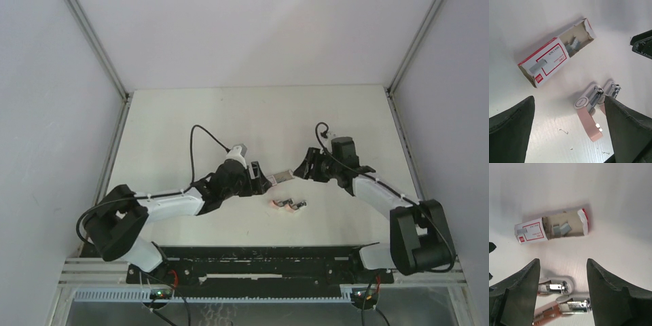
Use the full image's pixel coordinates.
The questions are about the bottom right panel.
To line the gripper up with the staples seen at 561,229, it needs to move 0.004 metres to the left.
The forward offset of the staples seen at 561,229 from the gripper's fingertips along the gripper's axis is 0.079 metres.
